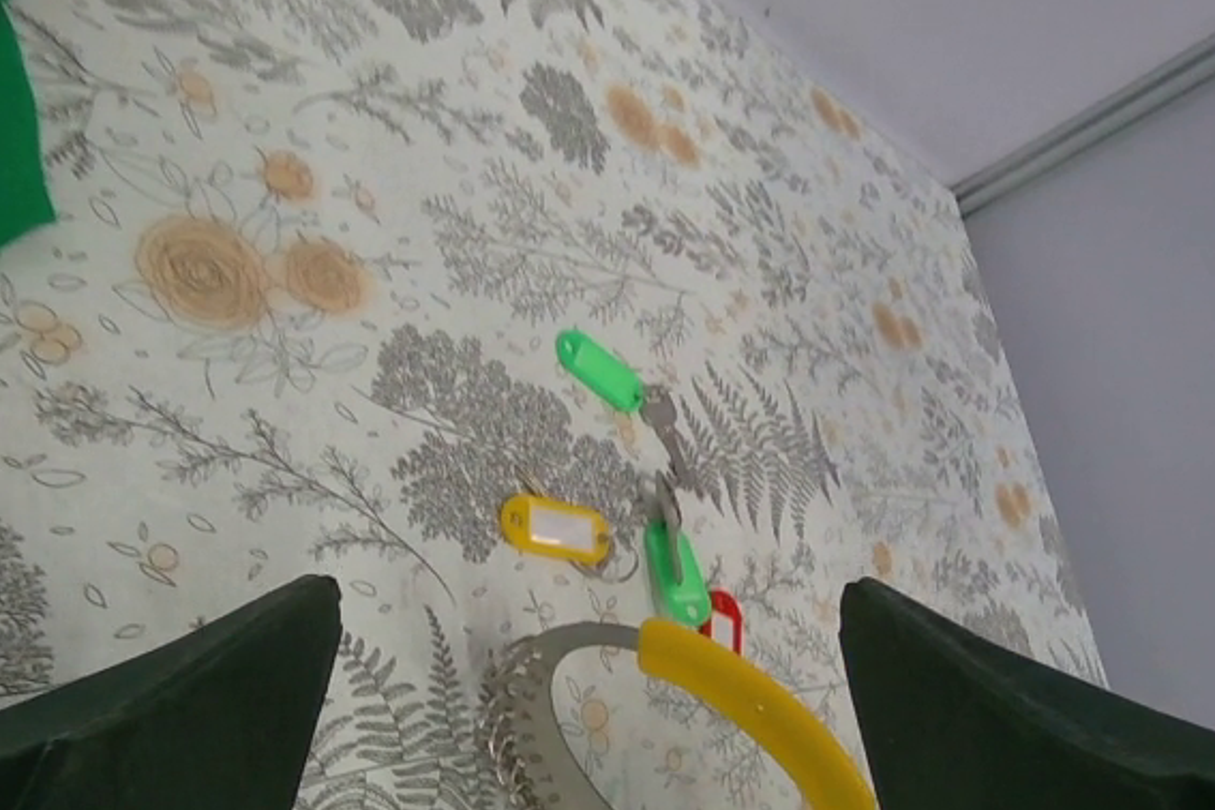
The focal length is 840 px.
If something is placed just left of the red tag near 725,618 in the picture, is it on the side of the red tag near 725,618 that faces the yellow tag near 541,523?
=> yes
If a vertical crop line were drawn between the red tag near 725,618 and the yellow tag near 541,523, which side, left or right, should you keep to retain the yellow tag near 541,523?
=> left
